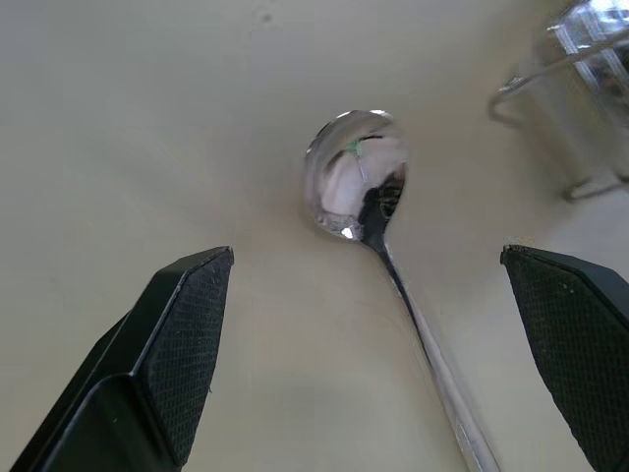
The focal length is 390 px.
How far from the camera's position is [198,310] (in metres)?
0.078

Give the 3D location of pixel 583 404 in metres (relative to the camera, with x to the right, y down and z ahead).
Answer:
(0.050, 0.031, 0.070)

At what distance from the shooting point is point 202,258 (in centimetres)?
8.9

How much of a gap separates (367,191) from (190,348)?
0.311 feet

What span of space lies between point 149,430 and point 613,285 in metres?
0.084

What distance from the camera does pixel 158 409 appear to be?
6.0 cm

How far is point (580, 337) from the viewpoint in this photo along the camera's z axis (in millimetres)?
71

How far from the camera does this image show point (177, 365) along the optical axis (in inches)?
2.64

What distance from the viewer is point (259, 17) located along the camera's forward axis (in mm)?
152

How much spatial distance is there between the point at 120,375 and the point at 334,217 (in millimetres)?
101

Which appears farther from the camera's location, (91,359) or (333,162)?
(333,162)

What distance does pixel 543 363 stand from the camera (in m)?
0.083

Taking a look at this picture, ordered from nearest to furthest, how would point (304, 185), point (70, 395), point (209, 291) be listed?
point (70, 395)
point (209, 291)
point (304, 185)

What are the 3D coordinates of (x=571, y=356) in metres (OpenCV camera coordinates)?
(0.050, 0.023, 0.074)

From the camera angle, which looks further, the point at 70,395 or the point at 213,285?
the point at 213,285

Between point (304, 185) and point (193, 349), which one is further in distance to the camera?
point (304, 185)

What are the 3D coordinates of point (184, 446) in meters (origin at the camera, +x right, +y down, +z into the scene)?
(-0.023, 0.038, 0.069)

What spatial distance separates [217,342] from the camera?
8.9cm

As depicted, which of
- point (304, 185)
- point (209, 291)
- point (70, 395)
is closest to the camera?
point (70, 395)

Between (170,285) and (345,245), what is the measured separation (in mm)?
86

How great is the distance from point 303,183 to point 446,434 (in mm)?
106

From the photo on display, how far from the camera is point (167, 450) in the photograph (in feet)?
0.212

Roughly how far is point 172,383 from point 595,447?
0.074 meters
